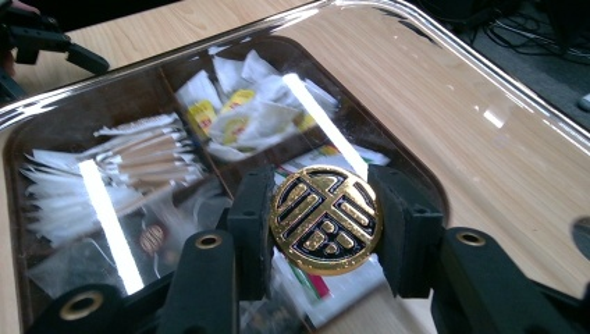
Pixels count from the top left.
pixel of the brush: No brush visible.
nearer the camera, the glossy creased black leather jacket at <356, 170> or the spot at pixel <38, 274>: Not in frame.
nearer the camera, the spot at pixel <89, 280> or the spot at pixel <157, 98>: The spot at pixel <89, 280>.
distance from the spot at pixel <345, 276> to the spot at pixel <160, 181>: 5.6 in.
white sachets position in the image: <238, 125>
